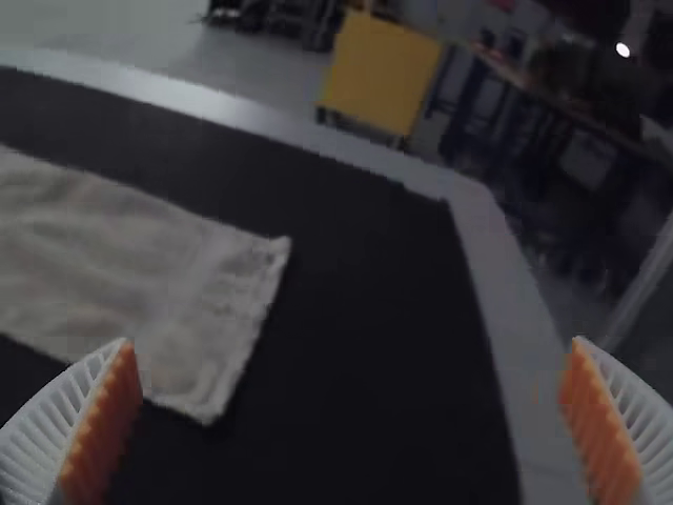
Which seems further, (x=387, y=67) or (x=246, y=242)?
(x=387, y=67)

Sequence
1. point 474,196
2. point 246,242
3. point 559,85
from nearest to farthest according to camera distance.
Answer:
point 246,242 → point 474,196 → point 559,85

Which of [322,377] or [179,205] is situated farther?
[179,205]

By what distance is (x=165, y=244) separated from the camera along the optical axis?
510 millimetres

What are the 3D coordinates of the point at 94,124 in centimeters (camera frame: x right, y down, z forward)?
(-34.1, -19.2, 70.1)

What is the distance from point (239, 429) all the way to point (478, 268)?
0.470 m

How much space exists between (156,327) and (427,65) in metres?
3.194

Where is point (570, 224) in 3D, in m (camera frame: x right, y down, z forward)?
(1.512, -0.272, 3.617)

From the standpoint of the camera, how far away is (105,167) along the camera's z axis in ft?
1.977

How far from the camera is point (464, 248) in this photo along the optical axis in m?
0.788

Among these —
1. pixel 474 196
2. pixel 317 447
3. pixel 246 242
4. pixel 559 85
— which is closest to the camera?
pixel 317 447

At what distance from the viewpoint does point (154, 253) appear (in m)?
0.491

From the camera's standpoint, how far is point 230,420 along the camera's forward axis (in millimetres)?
360

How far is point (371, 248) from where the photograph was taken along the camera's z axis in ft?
2.206

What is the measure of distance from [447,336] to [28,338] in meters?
0.388

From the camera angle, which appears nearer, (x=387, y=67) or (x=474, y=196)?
(x=474, y=196)

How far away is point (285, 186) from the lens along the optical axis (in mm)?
738

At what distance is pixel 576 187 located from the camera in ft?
11.664

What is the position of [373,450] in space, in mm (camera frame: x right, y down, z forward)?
(20, 129, 385)

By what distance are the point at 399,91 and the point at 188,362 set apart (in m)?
3.219

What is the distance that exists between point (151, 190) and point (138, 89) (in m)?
0.437

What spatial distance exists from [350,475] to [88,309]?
0.222m

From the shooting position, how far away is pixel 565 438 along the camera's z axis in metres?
0.477
